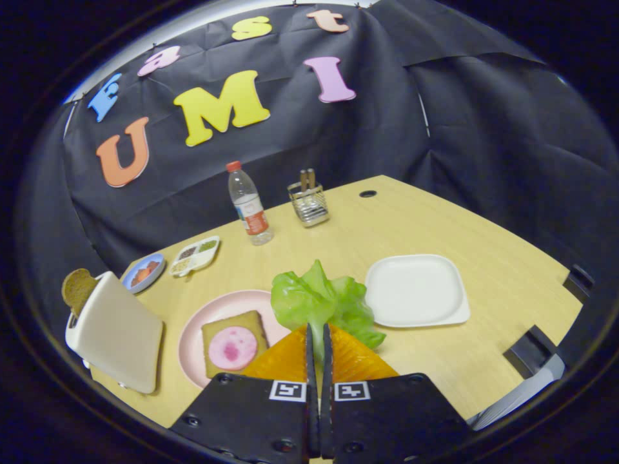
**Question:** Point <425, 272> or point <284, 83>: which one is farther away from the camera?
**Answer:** point <284, 83>

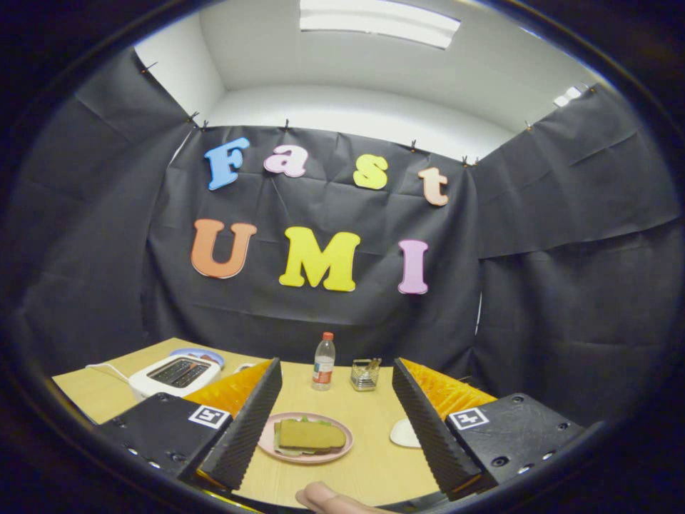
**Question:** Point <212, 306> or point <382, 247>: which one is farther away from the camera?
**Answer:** point <382, 247>

